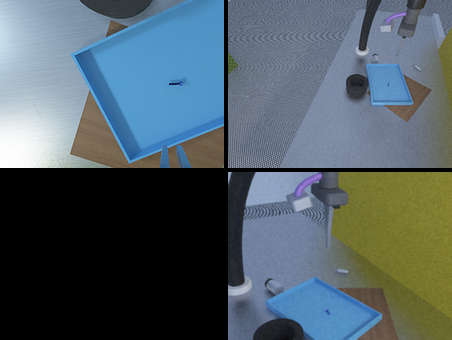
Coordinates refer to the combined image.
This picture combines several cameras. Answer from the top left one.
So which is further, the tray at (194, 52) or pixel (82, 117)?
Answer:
Pixel (82, 117)
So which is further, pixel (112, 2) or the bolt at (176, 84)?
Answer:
The bolt at (176, 84)
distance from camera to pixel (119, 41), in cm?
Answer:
About 32.0 centimetres
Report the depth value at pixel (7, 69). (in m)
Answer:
About 0.366 metres
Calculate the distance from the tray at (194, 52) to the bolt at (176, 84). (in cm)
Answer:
About 5.3 centimetres
